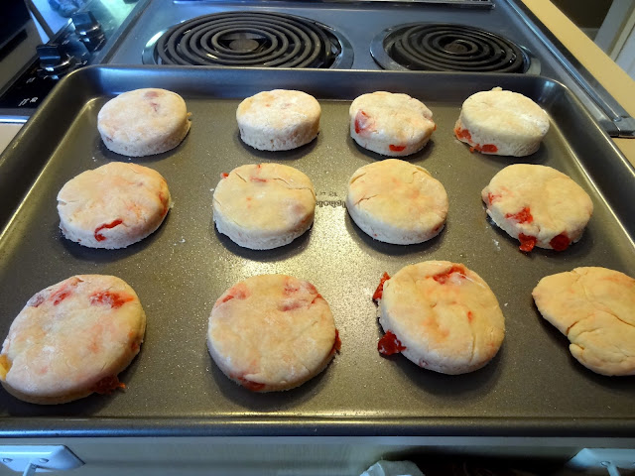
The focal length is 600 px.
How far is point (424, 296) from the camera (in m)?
0.425
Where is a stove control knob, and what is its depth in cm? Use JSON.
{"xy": [55, 60], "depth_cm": 58.8}
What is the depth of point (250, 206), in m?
0.470
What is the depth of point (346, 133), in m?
0.557
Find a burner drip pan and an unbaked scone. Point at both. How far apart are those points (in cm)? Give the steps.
Burner drip pan: pixel (250, 42), depth ≈ 63.8 cm
Unbaked scone: pixel (272, 332), depth ≈ 40.7 cm
Gap across the image ≈ 27.7 cm
Depth gap = 63.8 - 40.7 = 23.1 cm
Straight-line distance = √(gap across the image² + depth gap²) = √(27.7² + 23.1²) = 36.1 cm
